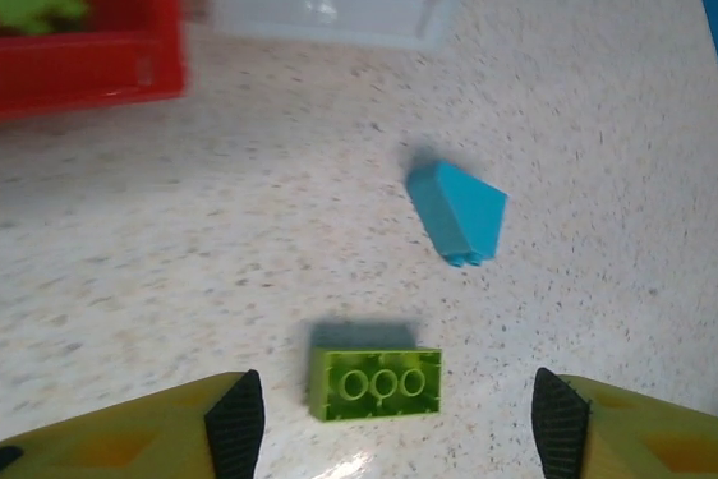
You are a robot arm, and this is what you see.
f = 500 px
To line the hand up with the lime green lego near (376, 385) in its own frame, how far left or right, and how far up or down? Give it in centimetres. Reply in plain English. It's 1.1cm left and 11.0cm down.
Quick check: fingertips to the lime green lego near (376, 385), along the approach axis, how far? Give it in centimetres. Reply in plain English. Something like 11.1cm.
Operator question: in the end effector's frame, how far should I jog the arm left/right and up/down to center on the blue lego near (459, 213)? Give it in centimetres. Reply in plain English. You'd move 3.0cm right and 4.4cm down.
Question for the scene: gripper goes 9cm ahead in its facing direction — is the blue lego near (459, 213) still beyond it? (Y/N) Y
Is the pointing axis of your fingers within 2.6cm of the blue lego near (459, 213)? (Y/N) N
